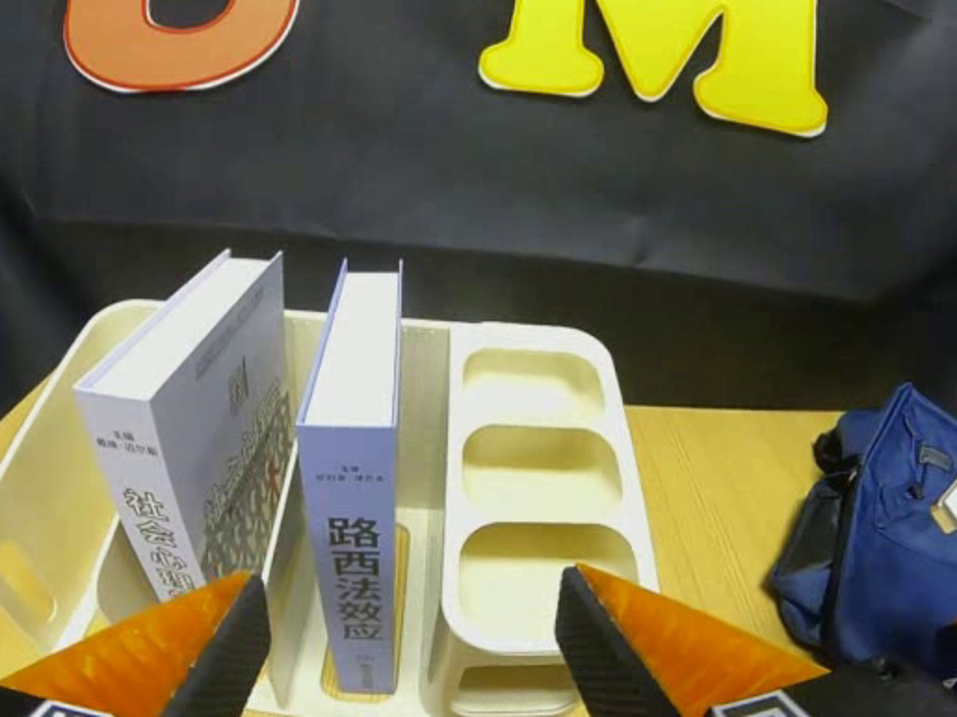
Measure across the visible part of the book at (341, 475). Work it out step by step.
Physical size ≈ 2.8 cm
Endpoints: (301, 475), (394, 477)
Apparent size = √((394 − 301)² + (477 − 475)²) = 93 px
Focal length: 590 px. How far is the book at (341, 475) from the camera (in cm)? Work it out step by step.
Depth = focal length × physical size ÷ apparent size = 590 × 2.8 ÷ 93 = 17.8 cm
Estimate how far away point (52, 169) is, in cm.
48.6
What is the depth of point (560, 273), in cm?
50.3
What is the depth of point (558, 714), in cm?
23.5
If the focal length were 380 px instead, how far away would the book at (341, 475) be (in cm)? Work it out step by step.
Depth = focal length × physical size ÷ apparent size = 380 × 2.8 ÷ 93 = 11.4 cm
